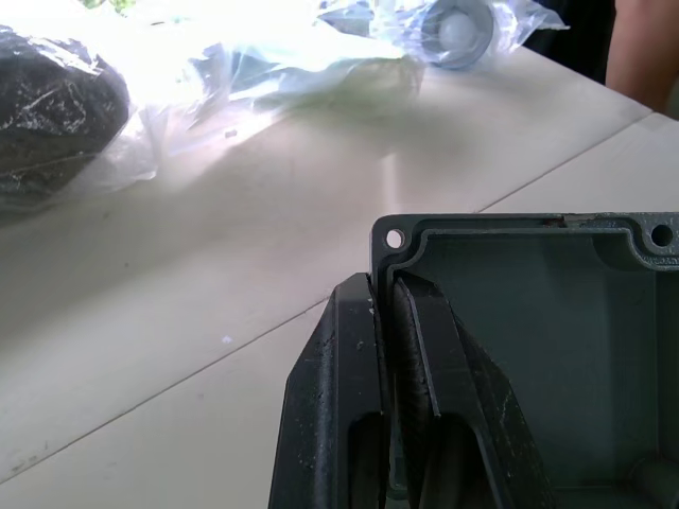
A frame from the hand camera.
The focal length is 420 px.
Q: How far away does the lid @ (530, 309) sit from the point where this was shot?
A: About 10.0 cm from the camera.
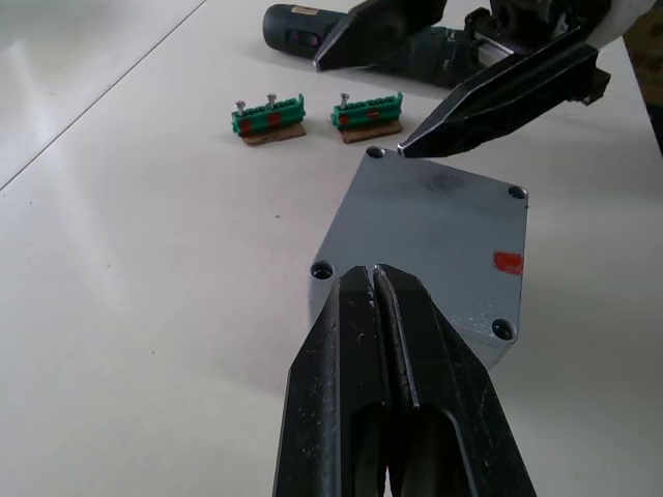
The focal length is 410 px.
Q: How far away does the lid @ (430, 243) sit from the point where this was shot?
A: About 15.3 cm from the camera.
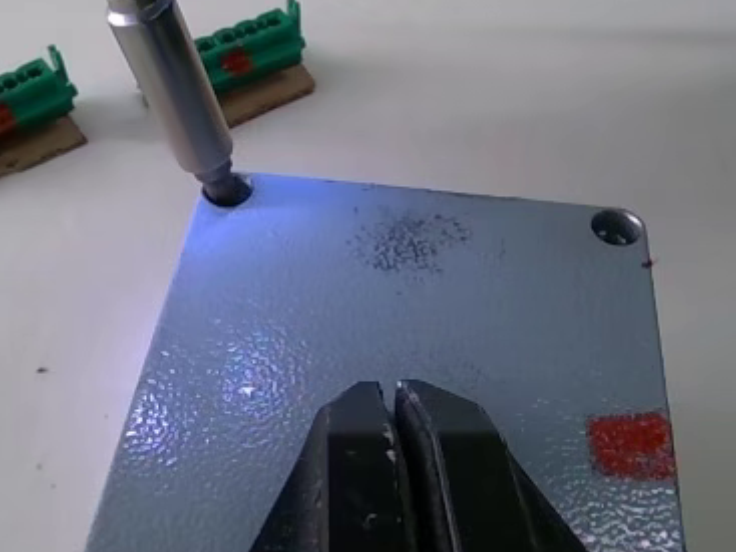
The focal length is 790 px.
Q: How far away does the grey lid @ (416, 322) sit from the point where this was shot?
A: About 11.7 cm from the camera.
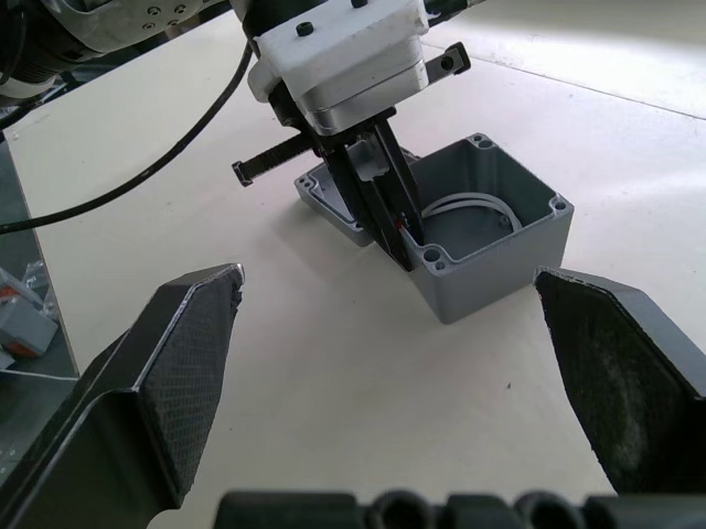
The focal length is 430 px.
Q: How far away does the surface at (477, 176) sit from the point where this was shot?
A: About 24.5 cm from the camera.
